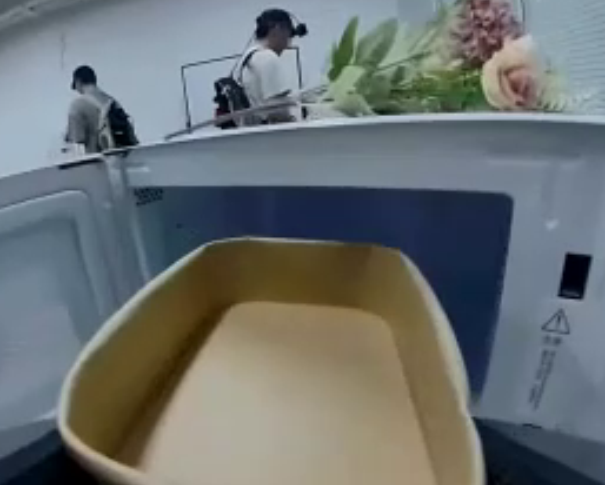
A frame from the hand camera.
Measured from the camera, point <391, 109> is 0.28 m away.
As the crow flies, point <467, 50> to point <368, 144> is 0.15 m.
Point <368, 144> appears at a camera distance of 0.18 m.
The distance between the lens and point <403, 151> is 0.18 m.
Point <467, 50> has a depth from the camera of 0.25 m.
The direct distance between point <391, 109> and point <31, 288> works out to 0.33 m.
Depth-wise, point <194, 97> exceeds point <12, 206> by 3.52 m.
